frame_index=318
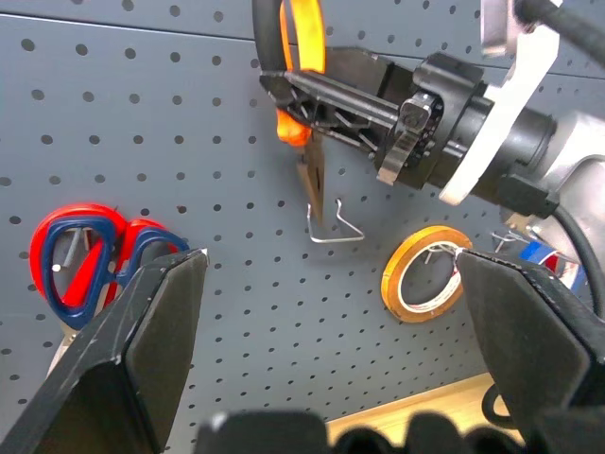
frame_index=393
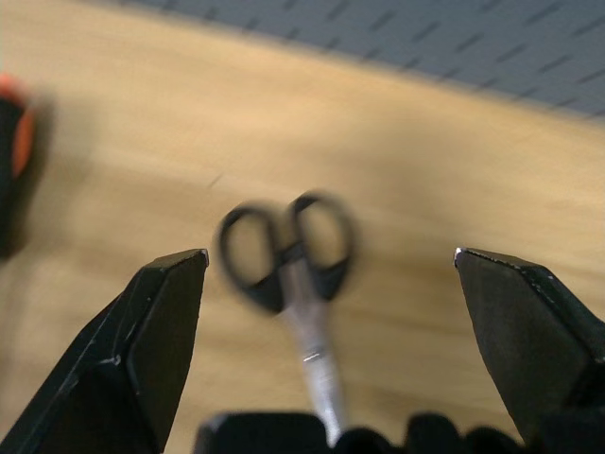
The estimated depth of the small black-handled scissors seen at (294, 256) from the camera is 178 mm.
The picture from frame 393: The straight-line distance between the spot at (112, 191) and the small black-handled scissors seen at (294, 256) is 95 mm.
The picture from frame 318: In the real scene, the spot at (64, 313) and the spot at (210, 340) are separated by 117 mm, point to point.
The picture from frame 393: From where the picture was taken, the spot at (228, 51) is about 217 mm away.
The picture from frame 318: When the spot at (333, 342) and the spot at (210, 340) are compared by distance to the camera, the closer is the spot at (210, 340).
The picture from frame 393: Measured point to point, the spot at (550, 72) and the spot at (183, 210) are 210 mm apart.
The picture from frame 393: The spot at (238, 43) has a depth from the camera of 219 mm.
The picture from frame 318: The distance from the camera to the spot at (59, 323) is 255 mm.
